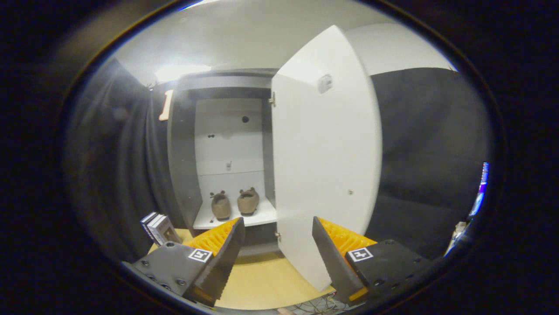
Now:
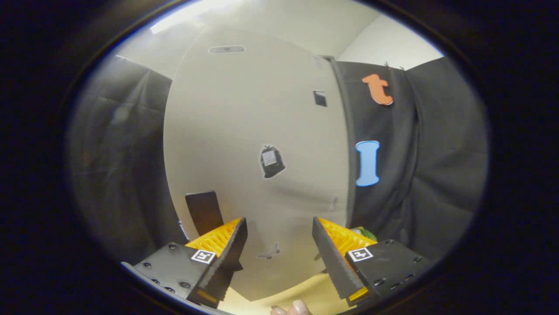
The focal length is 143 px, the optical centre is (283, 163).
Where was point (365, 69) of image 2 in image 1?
hidden
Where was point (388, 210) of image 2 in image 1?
hidden
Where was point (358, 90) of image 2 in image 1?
hidden
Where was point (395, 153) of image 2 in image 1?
hidden
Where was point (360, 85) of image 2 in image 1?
hidden
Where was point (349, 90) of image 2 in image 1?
hidden
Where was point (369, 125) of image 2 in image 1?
hidden
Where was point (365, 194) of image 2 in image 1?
hidden
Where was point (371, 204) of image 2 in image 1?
hidden
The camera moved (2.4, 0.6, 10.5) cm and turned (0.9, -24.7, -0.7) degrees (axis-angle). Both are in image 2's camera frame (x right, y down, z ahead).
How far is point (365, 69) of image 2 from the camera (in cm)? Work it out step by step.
Same point in image 1: hidden, so can't triangulate
Depth by eye ≈ 65.2 cm
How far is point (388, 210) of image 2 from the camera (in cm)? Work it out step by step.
Same point in image 1: hidden, so can't triangulate
Depth by eye ≈ 76.6 cm
